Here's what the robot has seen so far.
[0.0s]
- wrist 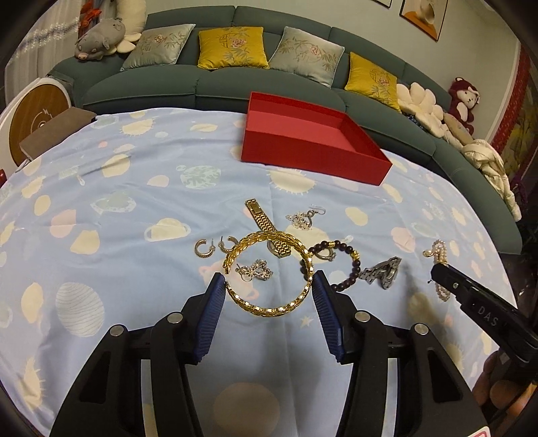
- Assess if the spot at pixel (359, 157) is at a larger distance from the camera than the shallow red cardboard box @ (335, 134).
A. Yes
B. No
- B
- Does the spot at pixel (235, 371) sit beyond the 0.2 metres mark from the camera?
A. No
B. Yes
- A
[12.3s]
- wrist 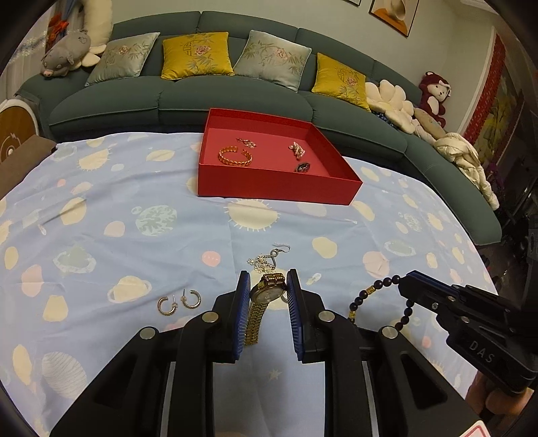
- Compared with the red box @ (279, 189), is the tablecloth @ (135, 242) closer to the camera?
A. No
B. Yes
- B
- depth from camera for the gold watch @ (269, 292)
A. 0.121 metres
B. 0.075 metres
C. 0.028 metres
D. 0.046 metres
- A
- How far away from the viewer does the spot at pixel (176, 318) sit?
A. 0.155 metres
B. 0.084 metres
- A
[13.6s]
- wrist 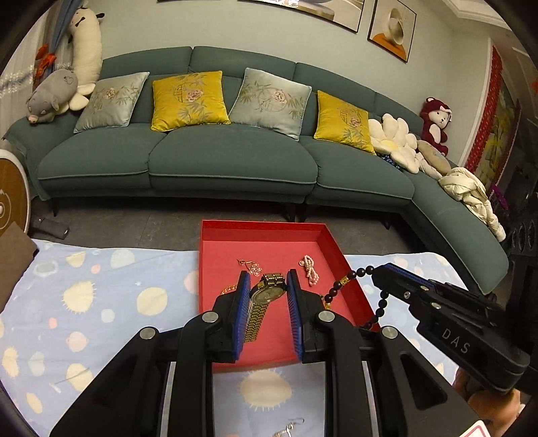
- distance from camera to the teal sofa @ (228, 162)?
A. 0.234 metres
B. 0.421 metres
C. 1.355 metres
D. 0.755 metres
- D
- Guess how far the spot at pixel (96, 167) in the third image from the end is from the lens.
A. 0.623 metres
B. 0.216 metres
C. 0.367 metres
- B
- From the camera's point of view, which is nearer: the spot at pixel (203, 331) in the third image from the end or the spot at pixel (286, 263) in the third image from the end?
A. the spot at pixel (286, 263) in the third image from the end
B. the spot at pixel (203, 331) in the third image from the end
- B
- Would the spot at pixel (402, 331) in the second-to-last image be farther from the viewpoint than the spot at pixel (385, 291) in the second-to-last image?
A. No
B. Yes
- A
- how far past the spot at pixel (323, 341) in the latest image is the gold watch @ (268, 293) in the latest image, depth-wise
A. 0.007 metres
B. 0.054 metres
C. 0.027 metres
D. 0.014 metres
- B
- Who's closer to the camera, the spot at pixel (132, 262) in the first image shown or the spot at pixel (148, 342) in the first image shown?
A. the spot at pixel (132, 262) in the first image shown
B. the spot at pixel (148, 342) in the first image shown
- B
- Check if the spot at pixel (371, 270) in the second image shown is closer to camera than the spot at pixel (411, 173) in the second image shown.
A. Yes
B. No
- A
